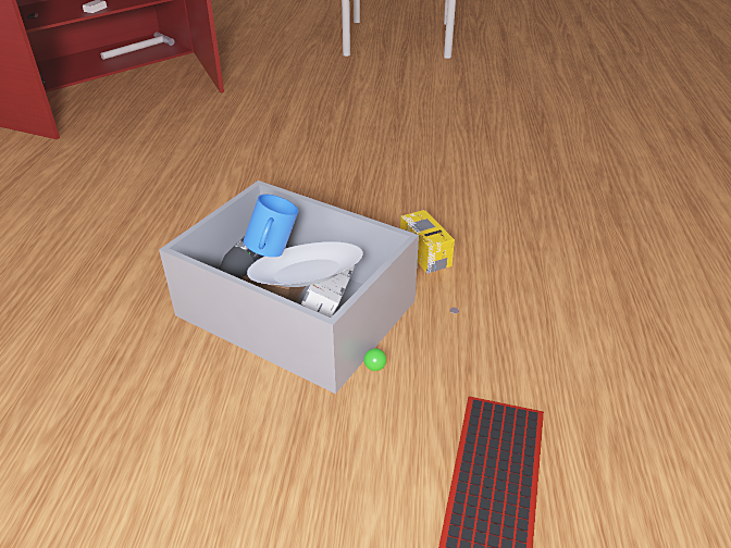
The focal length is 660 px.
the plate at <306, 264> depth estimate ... 1.32 m
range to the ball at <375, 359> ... 1.20 m
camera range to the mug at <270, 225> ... 1.23 m
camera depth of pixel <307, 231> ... 1.43 m
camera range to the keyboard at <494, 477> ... 1.04 m
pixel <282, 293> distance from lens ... 1.34 m
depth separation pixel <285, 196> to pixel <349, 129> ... 0.60 m
